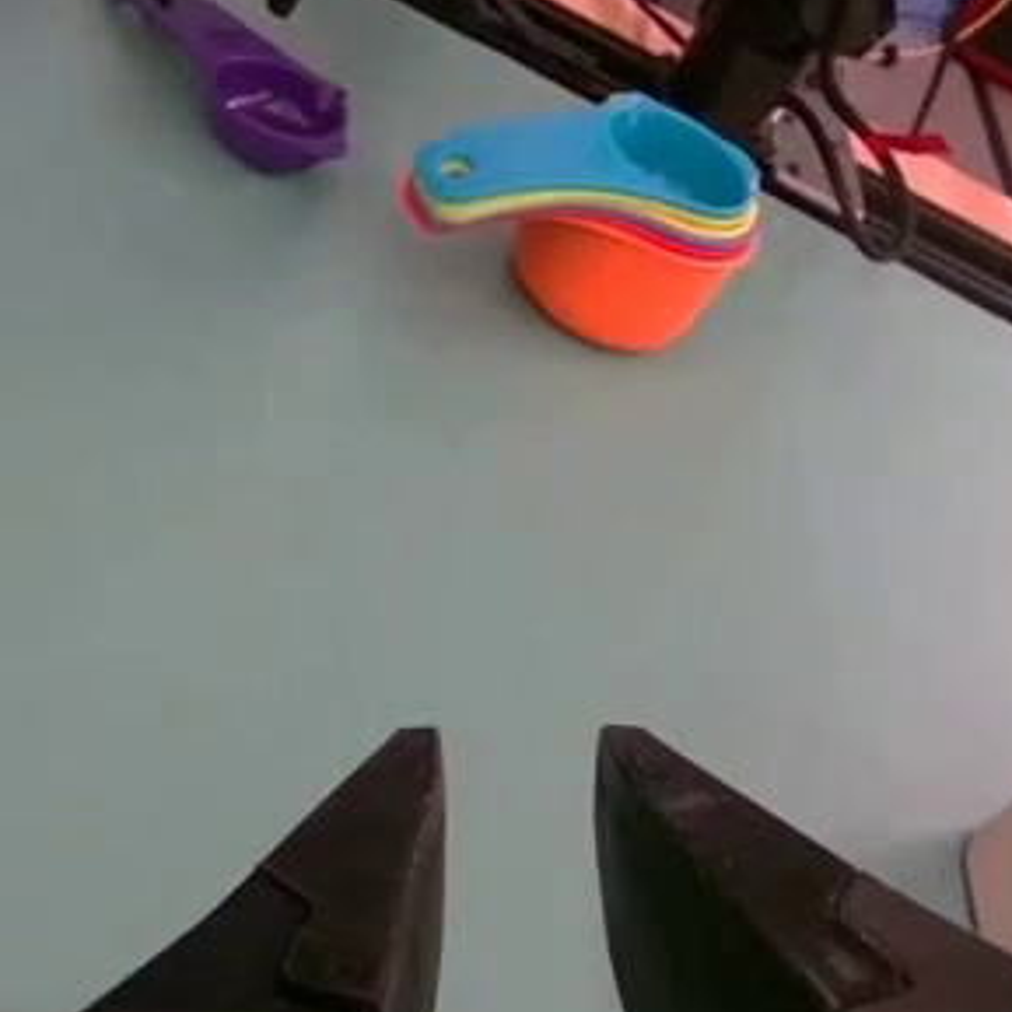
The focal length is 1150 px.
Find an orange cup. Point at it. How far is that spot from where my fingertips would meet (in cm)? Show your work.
Where the fingertips would meet: at (544, 795), depth: about 10.9 cm
Orange cup: at (625, 292), depth: about 41.5 cm
Forward = object depth - fingertip depth = 41.5 - 10.9 = 30.6 cm
Right of the fingertips: about 5.9 cm
Down from the fingertips: about -13.0 cm
Distance = sqrt(forward^2 + right^2 + down^2) = sqrt(30.6^2 + 5.9^2 + (-13.0)^2) = 33.8 cm
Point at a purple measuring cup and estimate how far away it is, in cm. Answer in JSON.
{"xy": [274, 106], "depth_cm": 43.5}
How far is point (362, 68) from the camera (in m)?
0.491
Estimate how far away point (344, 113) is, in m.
0.440
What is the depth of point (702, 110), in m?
0.532
